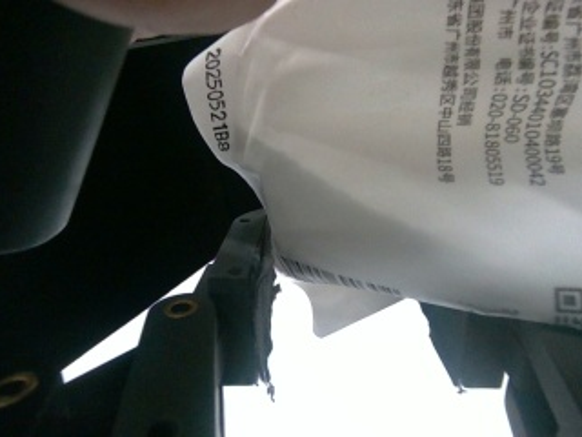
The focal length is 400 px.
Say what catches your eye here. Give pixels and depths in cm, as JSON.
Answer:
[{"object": "printed packet", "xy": [471, 144], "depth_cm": 6.2}]

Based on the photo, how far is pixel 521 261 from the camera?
0.205 ft

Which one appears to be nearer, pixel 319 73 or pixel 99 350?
pixel 319 73

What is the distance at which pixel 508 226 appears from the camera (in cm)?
6.2

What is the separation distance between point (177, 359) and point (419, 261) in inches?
1.74

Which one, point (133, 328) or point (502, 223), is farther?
point (133, 328)

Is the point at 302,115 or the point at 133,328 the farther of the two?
the point at 133,328

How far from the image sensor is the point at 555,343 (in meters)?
0.059

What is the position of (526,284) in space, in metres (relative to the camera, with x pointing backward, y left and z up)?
(-0.063, -0.039, -0.011)

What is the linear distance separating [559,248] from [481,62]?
1.25 inches

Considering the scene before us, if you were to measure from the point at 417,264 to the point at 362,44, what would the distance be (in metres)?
0.041

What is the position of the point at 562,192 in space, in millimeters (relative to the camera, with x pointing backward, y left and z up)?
(-59, -42, 4)

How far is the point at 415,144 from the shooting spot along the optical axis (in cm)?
6.6

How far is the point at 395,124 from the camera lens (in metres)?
0.068

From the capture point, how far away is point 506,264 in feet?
0.209

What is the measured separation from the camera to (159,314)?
70 mm

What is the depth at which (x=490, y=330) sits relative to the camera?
71 millimetres

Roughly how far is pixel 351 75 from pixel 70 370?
1.290ft
